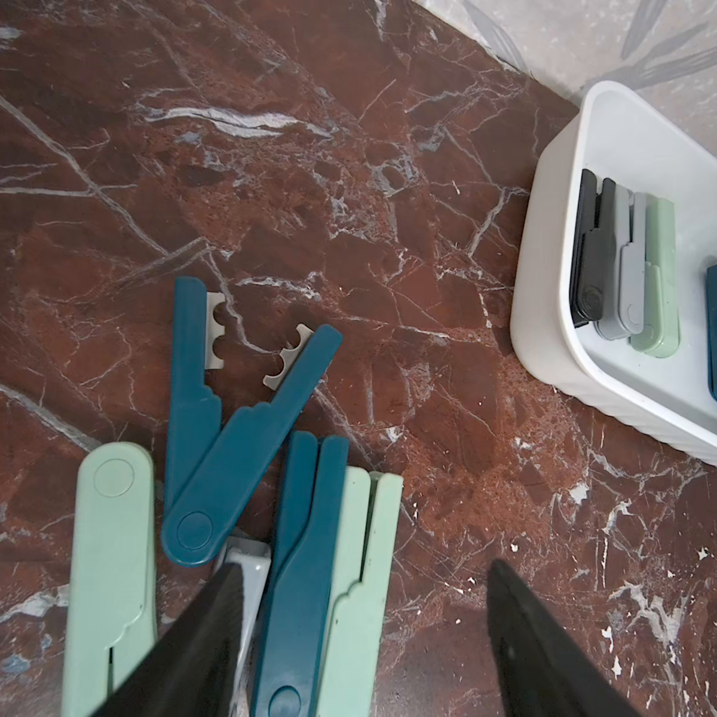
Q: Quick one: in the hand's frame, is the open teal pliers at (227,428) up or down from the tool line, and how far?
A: down 3.9 centimetres
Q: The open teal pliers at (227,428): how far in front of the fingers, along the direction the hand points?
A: ~11.1 centimetres
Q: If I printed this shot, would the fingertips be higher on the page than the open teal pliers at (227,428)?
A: no
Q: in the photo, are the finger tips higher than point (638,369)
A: no
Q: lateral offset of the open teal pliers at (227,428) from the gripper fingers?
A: left 7.2 centimetres
